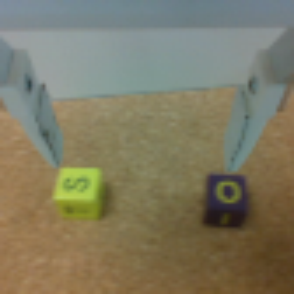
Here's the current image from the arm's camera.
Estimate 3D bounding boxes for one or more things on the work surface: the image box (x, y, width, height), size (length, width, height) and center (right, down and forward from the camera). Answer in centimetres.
- purple letter cube: [203, 175, 45, 53], [3.7, 3.4, 3.5], [6.9, 5.0, 33.1] cm
- yellow letter cube: [52, 168, 53, 52], [3.9, 3.3, 3.7], [-6.0, 4.4, 33.5] cm

